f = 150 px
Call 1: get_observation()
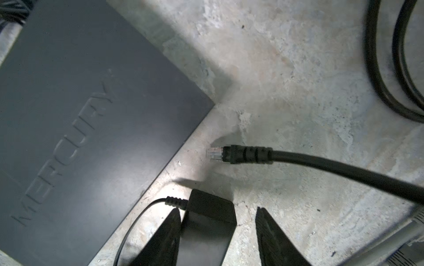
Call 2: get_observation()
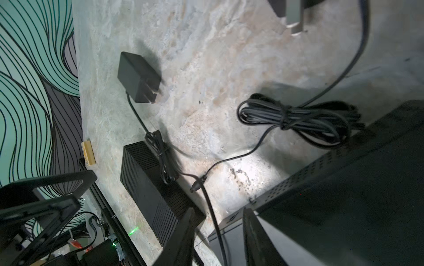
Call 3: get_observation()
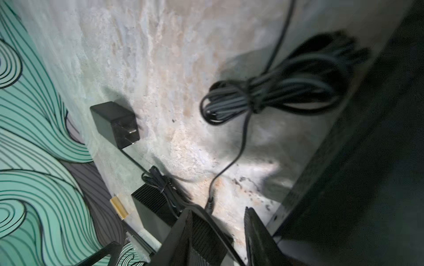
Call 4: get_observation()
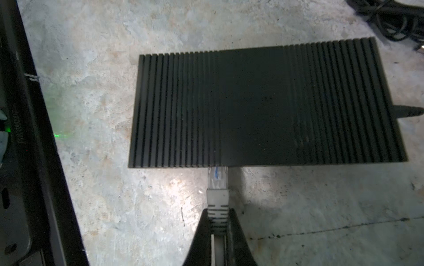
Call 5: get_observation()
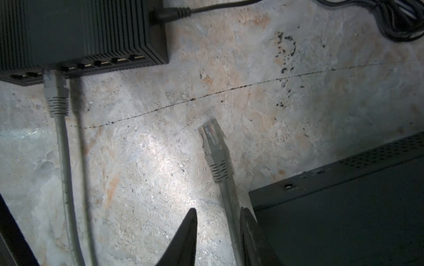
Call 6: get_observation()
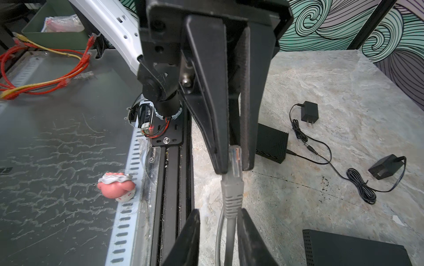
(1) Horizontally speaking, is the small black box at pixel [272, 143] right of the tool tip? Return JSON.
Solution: {"answer": true}
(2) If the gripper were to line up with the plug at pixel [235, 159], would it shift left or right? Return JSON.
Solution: {"answer": "right"}
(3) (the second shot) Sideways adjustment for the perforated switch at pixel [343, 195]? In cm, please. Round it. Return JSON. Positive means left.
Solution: {"left_cm": -6}
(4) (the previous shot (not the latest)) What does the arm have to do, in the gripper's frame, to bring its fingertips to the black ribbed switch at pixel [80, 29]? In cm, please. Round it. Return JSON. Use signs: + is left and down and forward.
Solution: {"left_cm": 10, "down_cm": -10, "forward_cm": 6}
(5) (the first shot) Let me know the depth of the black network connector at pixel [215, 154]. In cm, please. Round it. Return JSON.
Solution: {"answer_cm": 11}
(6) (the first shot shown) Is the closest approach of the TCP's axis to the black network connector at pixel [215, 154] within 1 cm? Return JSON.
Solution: {"answer": false}
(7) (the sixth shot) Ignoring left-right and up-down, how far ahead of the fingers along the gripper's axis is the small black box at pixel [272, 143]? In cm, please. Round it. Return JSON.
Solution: {"answer_cm": 23}
